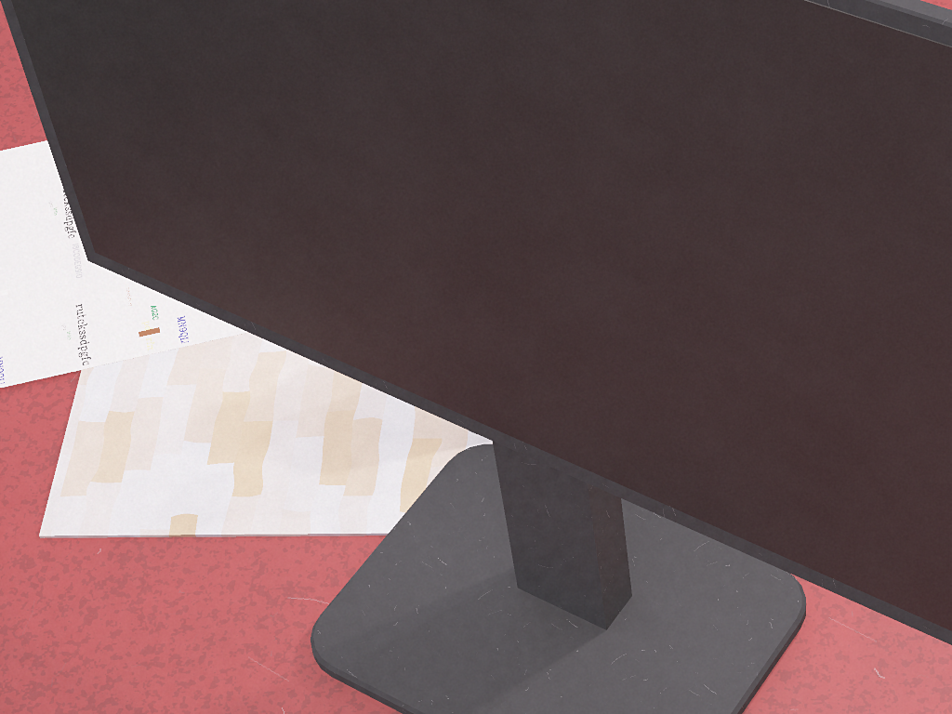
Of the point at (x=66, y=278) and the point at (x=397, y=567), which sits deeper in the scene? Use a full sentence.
Of the two, the point at (x=66, y=278) and the point at (x=397, y=567), the farther is the point at (x=66, y=278).
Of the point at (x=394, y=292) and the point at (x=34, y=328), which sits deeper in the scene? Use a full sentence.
Of the two, the point at (x=394, y=292) and the point at (x=34, y=328), the farther is the point at (x=34, y=328).
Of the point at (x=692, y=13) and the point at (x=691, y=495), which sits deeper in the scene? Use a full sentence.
Of the two, the point at (x=692, y=13) and the point at (x=691, y=495), the farther is the point at (x=691, y=495).
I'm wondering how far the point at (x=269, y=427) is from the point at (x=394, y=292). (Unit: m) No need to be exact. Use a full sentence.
distance from the point at (x=394, y=292) to the point at (x=269, y=427) is roughly 0.3 meters
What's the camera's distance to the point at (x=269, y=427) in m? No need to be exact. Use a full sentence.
Along the camera's viewing axis, the point at (x=269, y=427) is 1.4 meters out.
